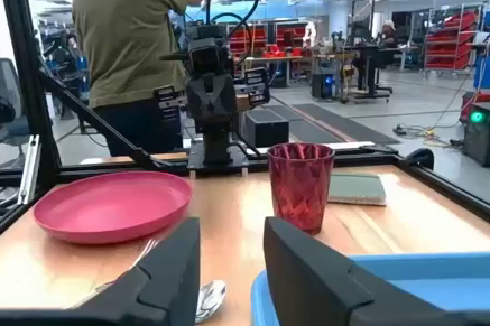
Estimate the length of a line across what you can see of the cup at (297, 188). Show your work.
Real size ~ 7.5 cm
Edge pixels: (271, 188), (327, 188)
Size in the image = 327 - 271 = 56 px
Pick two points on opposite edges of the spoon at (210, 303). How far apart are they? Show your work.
Real size ~ 4.0 cm
Edge pixels: (208, 318), (214, 280)
Size in the image = sqrt((214 - 208)**2 + (318 - 280)**2) = 38 px
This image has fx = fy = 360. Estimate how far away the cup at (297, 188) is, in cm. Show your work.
Distance from the camera = focal length * real size / size in the image = 360 * 7.5 / 56 = 48.2 cm
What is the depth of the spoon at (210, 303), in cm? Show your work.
Distance from the camera = focal length * real size / size in the image = 360 * 4.0 / 38 = 37.9 cm
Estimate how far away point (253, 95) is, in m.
0.595
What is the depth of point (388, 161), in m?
0.755
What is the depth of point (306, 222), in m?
0.494
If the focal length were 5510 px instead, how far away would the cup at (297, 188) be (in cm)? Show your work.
Distance from the camera = focal length * real size / size in the image = 5510 * 7.5 / 56 = 737.9 cm
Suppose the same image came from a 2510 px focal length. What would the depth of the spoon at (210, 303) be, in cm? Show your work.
Distance from the camera = focal length * real size / size in the image = 2510 * 4.0 / 38 = 264.2 cm
